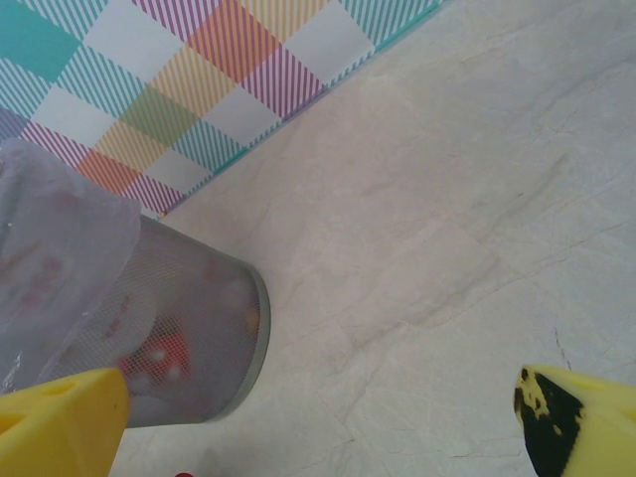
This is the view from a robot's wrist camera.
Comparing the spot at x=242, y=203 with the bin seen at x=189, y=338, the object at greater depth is the spot at x=242, y=203.
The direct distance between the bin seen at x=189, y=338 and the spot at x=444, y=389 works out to 24.1 cm.
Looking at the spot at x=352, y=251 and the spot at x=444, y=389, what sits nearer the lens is the spot at x=444, y=389.
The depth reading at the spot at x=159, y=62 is 51.0 cm.
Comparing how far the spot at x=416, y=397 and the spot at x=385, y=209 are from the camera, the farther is the spot at x=385, y=209.
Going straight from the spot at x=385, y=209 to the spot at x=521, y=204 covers 13.0 cm.
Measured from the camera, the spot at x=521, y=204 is 31.5 cm away.
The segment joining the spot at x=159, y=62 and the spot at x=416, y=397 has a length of 50.2 cm.
